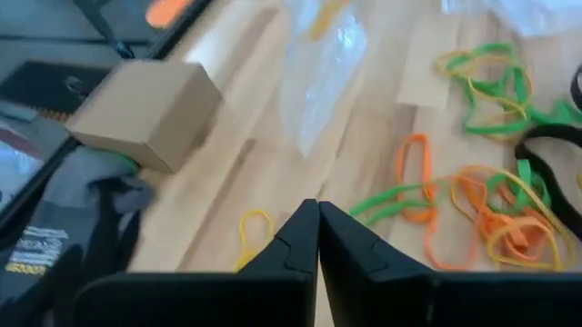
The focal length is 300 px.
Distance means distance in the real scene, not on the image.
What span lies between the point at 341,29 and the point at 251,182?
0.741ft

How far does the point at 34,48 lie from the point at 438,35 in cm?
339.8

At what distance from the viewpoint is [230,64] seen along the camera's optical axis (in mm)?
368

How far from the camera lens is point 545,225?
0.183 m

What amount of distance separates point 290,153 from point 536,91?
0.218 meters

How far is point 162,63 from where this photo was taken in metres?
0.310

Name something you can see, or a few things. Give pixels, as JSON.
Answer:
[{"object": "yellow band", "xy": [255, 230]}]

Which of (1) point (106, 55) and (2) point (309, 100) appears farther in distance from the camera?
(1) point (106, 55)

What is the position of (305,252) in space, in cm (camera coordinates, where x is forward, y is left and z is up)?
(6.7, -0.3, -2.0)

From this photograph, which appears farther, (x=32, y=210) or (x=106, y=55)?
(x=106, y=55)

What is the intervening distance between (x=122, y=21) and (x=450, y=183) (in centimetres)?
297.5

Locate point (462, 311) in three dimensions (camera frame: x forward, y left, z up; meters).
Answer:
(0.035, -0.020, -0.017)

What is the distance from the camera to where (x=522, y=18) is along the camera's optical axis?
0.298m

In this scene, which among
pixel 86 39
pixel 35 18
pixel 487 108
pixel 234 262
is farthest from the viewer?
pixel 35 18

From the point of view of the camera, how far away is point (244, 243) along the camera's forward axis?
233 mm

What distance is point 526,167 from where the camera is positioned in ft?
0.666

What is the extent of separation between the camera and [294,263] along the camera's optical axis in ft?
0.203

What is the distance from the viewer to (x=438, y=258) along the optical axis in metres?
0.196
